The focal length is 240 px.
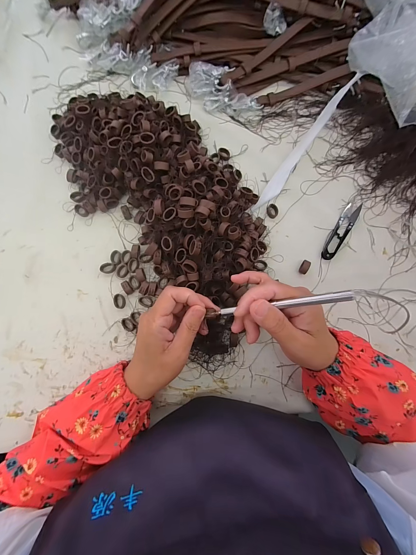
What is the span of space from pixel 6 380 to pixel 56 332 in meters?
0.088

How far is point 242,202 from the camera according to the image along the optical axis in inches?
13.44

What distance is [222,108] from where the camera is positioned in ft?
1.269

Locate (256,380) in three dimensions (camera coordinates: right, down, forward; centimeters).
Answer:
(6.8, 14.4, 33.0)

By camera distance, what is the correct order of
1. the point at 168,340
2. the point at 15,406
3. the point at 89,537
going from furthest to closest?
1. the point at 15,406
2. the point at 168,340
3. the point at 89,537

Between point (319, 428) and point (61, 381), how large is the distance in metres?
0.338

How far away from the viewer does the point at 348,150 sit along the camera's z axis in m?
0.374

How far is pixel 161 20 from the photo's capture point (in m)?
0.369

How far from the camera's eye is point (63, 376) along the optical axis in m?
0.329

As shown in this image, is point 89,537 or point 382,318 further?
point 382,318

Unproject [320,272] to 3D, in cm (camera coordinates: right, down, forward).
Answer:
(16.9, -0.7, 35.3)

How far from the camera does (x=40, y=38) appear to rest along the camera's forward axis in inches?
16.07

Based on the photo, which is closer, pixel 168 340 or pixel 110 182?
pixel 168 340

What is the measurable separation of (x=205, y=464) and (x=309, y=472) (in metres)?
0.093

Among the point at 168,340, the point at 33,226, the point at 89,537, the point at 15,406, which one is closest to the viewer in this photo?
the point at 89,537

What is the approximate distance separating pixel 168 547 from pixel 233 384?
0.599ft

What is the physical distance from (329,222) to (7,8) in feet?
2.166

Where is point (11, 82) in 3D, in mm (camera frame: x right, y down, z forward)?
(-330, -328, 395)

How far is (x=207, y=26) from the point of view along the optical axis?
15.18 inches

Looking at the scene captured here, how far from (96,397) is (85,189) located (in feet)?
0.990

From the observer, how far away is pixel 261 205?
14.28 inches

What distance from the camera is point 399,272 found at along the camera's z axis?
0.350 m

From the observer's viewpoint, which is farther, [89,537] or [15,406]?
[15,406]
